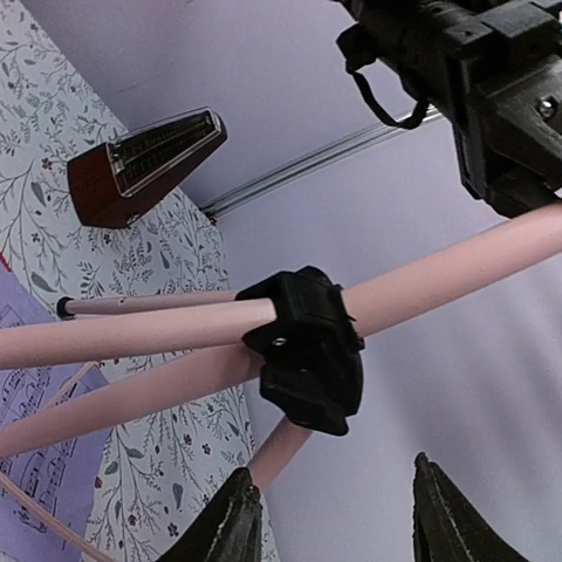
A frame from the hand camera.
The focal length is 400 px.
Q: which way do i move the gripper sideways to get away from the pink leg seen at <216, 324>? Format: JSON
A: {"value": "right"}
Q: Would getting the paper seen at <56, 474> to the pink leg seen at <216, 324> involve moving it closer to the camera or farther from the camera? Format: JSON
A: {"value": "closer"}
Q: Should the gripper move down or up in the image if it needs to back off from the pink leg seen at <216, 324>? Format: JSON
A: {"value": "down"}
Q: left or right: gripper position relative to the paper seen at <56, 474> in the image? Format: JSON
A: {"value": "right"}
Q: Direction in the image for moving the paper seen at <56, 474> to the pink leg seen at <216, 324>? Answer up or down. Format: JSON
A: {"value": "up"}
